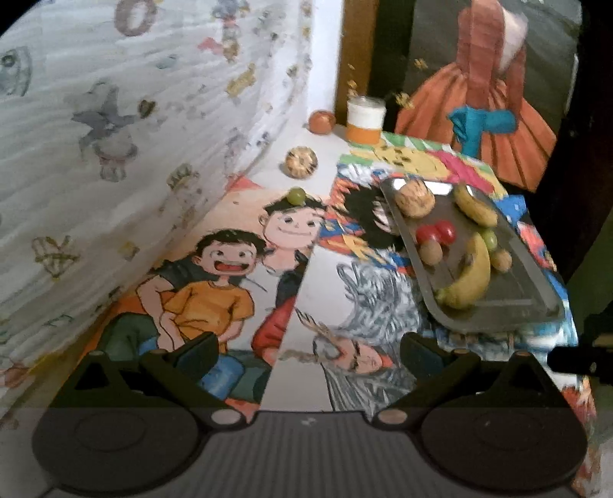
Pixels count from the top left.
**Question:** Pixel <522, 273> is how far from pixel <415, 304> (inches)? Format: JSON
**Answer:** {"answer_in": 7.4}

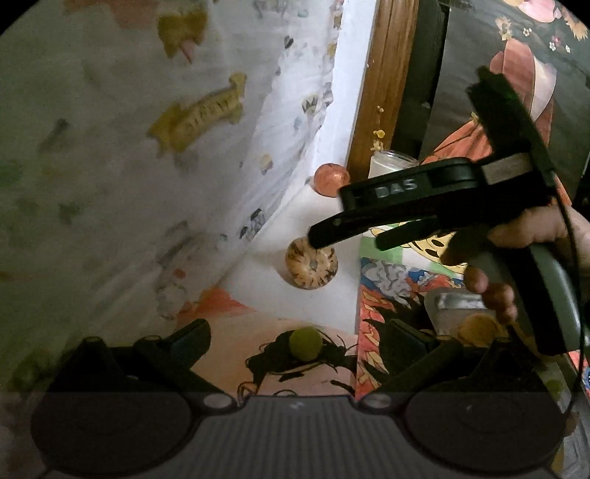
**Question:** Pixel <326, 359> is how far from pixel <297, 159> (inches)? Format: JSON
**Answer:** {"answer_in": 7.8}

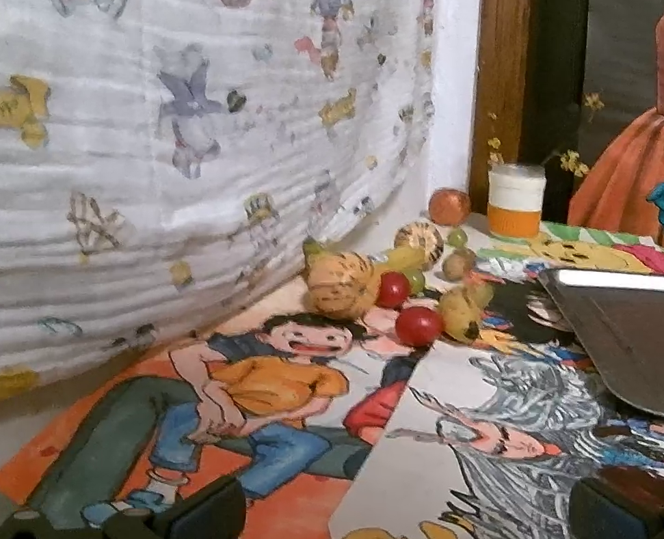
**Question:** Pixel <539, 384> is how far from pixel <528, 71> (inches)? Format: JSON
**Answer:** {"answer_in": 26.7}

